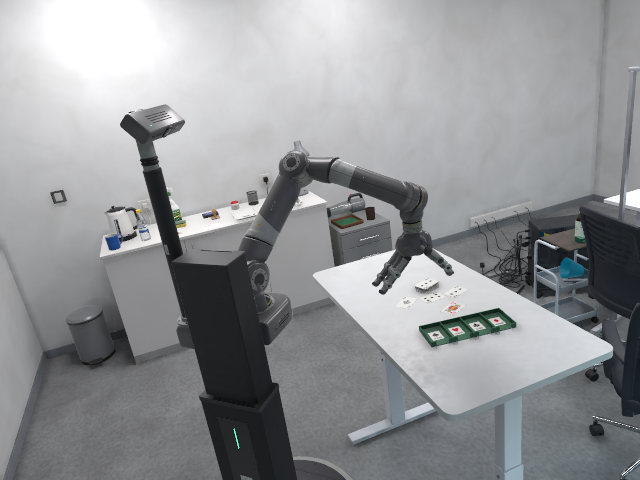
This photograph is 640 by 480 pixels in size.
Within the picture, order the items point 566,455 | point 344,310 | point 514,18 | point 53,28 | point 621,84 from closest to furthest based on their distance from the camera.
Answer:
point 344,310 < point 566,455 < point 53,28 < point 514,18 < point 621,84

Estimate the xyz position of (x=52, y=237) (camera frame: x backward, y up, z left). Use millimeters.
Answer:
(-3501, 18, 1916)

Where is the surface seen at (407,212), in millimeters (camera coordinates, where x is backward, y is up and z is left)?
(-1455, 82, -260)

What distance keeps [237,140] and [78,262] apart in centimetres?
148.8

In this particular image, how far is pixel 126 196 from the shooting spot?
359.8cm

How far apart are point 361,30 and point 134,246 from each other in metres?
2.387

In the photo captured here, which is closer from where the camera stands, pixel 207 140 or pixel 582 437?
pixel 582 437

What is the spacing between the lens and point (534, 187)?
4950 mm

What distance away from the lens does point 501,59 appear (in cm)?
438.7

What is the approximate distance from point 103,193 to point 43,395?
4.705ft

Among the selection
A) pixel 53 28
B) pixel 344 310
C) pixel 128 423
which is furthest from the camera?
pixel 53 28

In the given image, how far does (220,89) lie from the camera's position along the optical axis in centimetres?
361.6

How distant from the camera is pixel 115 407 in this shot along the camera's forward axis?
3053 millimetres

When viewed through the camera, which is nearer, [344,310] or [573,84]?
[344,310]

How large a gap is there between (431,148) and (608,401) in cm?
254.6

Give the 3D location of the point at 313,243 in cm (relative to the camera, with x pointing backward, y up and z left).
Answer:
(-368.9, -2.6, 4.9)

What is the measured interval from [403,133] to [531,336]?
293.8 cm

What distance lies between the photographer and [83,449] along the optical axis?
8.979 ft

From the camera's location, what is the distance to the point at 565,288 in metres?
2.997

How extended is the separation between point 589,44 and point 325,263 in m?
3.389

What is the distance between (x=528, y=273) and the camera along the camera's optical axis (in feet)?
12.017

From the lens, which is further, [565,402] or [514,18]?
[514,18]

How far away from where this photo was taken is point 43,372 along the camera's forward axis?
3551 mm
